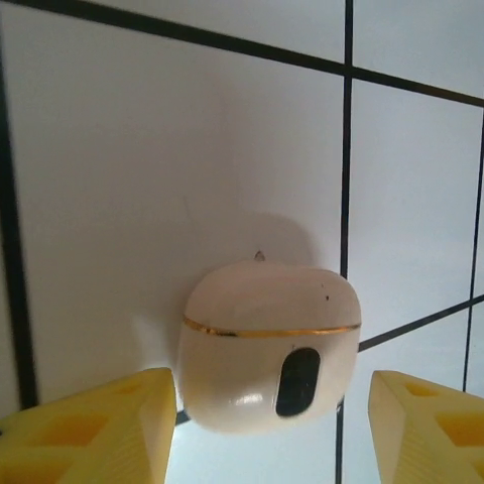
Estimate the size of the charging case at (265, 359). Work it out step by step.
Actual span ~ 4.3 cm
Edge pixels: (252, 433), (283, 264)
Span in the image = sqrt((283 - 252)**2 + (433 - 264)**2) = 172 px
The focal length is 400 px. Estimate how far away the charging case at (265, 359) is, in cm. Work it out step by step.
Depth = focal length * actual span / span in the image = 400 * 4.3 / 172 = 10.0 cm
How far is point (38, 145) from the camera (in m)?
0.081
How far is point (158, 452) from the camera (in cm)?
8.5
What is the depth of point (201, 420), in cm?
9.8
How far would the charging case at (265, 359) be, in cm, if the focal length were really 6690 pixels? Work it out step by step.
Depth = focal length * actual span / span in the image = 6690 * 4.3 / 172 = 167.2 cm
